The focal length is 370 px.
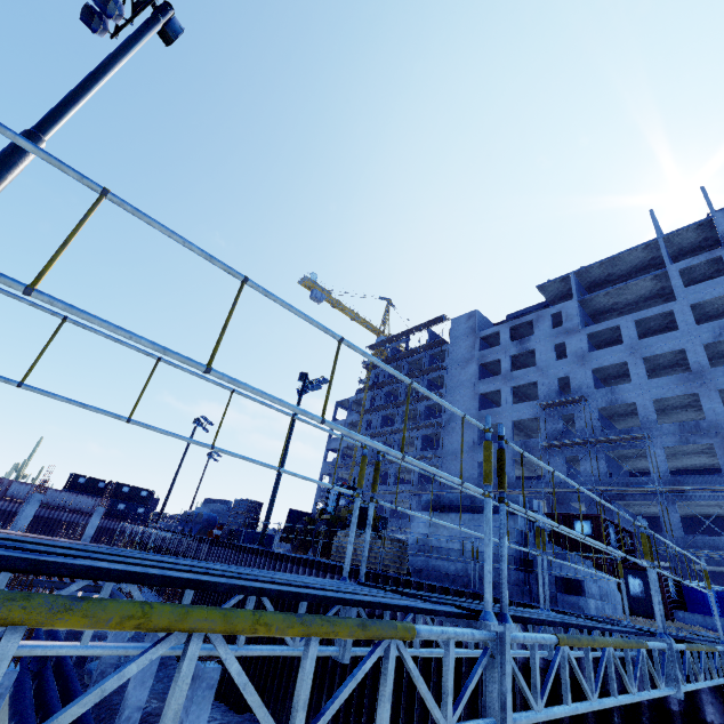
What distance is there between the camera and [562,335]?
38.3 m

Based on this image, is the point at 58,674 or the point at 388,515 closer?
the point at 58,674

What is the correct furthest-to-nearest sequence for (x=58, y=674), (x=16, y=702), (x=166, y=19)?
(x=58, y=674)
(x=16, y=702)
(x=166, y=19)

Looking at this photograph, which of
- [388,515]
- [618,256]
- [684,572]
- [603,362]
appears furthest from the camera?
[388,515]

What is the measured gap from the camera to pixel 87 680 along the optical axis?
1804 cm

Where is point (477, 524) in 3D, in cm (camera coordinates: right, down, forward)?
(380, 534, 1191)

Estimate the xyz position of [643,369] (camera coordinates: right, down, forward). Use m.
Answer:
(24.21, 0.68, 31.31)

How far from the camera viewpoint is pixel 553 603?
30.6 feet

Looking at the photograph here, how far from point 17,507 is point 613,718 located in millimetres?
64852

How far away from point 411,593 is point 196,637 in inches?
79.1

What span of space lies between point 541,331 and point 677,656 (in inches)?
1560

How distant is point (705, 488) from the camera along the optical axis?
78.6 feet

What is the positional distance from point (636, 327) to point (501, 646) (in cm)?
4192

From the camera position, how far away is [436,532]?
42.1ft

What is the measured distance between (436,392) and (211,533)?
29.2 meters

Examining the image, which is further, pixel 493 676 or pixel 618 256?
pixel 618 256

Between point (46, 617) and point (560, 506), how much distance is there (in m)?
37.2

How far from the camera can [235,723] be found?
1394 cm

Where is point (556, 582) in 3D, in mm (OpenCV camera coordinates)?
(5098, 5791, 9509)

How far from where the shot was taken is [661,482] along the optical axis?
2691 centimetres

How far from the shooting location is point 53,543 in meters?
1.62

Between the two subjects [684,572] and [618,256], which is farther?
[618,256]

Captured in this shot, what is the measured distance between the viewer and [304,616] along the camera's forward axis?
1535 millimetres
